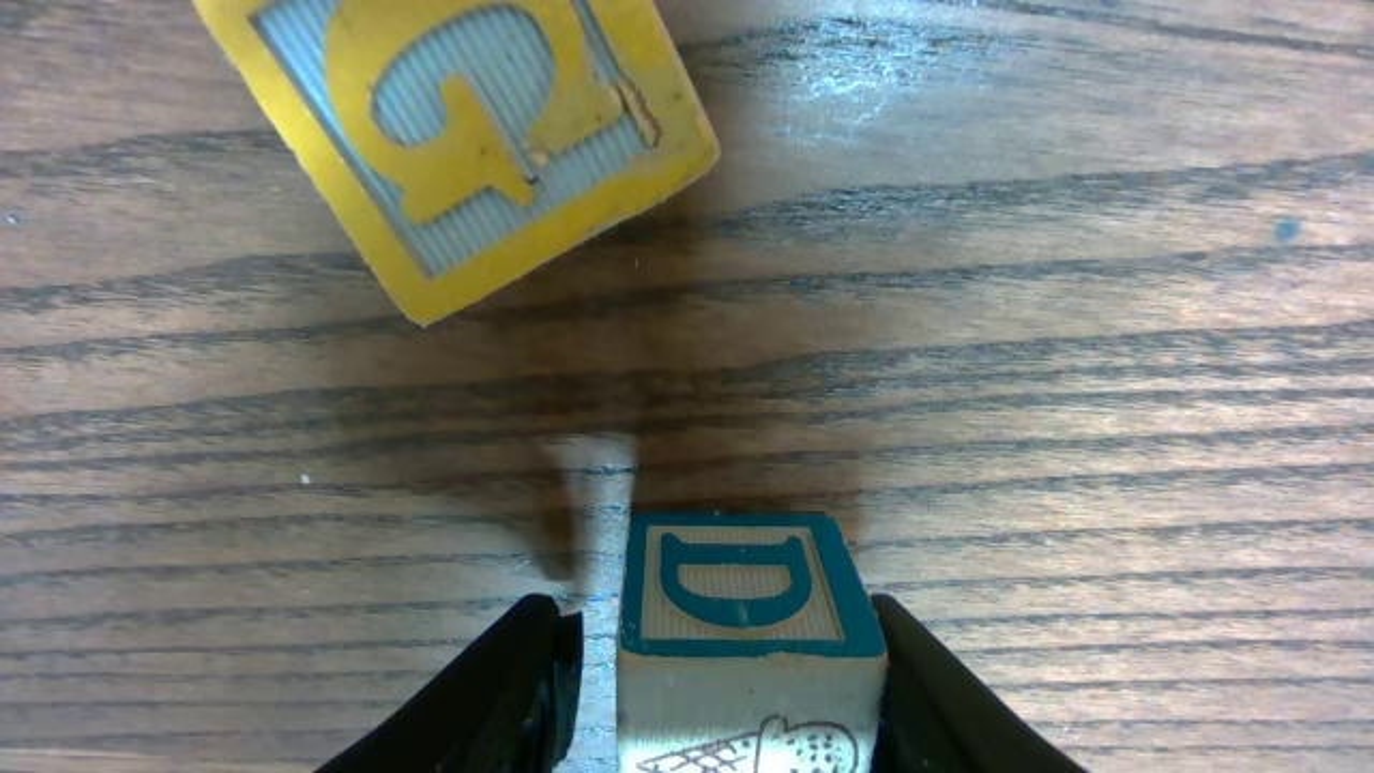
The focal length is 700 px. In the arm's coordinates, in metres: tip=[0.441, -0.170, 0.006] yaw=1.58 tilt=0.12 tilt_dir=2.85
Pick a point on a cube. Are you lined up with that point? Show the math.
Cube: pixel (752, 655)
Where the gripper would land: (682, 634)
Gap right in the image ≈ 0.006 m
Gap up in the image ≈ 0.013 m, after correcting for the viewing angle (in raw pixels, the point is below the landing spot)
Image right, in the arm's axes = (cos(yaw), sin(yaw)) = (cos(1.58), sin(1.58)) = (-0.009, 1.000)
Image up, in the arm's axes = (-sin(yaw), cos(yaw)) = (-1.000, -0.009)
Move = gap right × image right + gap up × image up = 0.006 × (-0.009, 1.000) + 0.013 × (-1.000, -0.009) = (-0.013, 0.006) m
Goal = tip + move = (0.441, -0.170) + (-0.013, 0.006) = (0.428, -0.164) m
Distance to move = √((-0.013)² + 0.006²) = 0.014 m
Lined up (within 0.02 m)? 0.014 < 0.02, so yes
